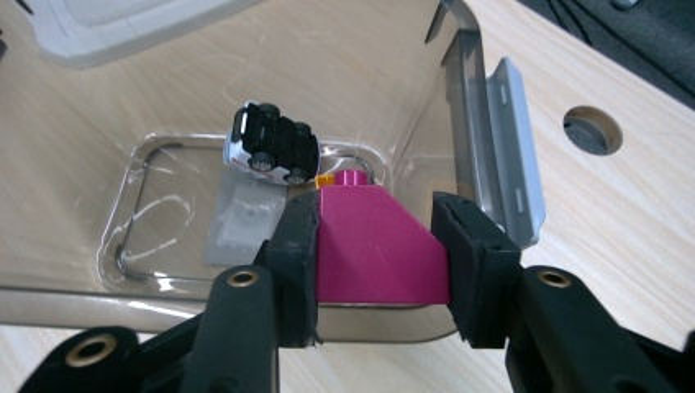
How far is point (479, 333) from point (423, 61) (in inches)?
6.01

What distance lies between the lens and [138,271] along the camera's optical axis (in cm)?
23.7

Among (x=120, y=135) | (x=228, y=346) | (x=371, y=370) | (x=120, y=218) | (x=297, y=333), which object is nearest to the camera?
(x=228, y=346)

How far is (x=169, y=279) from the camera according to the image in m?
0.236

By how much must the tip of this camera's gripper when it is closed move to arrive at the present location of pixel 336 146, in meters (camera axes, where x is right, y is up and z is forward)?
(-0.017, 0.045, 0.167)

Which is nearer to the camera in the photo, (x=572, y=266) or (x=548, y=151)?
(x=572, y=266)

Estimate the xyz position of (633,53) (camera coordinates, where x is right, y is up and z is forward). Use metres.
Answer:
(0.974, 0.487, 1.202)

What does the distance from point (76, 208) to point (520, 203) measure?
0.284 meters

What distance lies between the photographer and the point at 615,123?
0.305 meters

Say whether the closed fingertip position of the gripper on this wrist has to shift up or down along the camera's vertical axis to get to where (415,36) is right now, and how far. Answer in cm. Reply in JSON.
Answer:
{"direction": "up", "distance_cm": 9.0}

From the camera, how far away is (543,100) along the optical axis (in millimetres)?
309

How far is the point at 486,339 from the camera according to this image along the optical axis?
0.077 m

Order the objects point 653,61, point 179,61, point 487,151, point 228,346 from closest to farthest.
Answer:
point 228,346, point 487,151, point 179,61, point 653,61

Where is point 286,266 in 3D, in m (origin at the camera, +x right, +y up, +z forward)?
(-0.012, -0.014, 0.073)

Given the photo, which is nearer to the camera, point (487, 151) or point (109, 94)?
point (487, 151)

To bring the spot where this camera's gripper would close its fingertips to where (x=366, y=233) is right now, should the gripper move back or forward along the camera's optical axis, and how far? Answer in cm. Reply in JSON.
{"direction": "back", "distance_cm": 2.2}

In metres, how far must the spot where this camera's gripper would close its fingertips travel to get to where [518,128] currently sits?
0.081

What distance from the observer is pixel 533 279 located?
69mm

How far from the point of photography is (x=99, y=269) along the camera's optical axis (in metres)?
0.236

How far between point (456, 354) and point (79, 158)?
0.998ft

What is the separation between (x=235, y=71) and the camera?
0.307 m

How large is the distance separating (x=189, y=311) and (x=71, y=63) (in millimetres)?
317

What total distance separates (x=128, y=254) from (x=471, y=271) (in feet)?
0.793

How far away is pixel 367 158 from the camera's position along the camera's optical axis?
0.905 ft

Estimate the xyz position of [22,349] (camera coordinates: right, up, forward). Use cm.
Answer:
(-19.8, -9.4, 21.6)
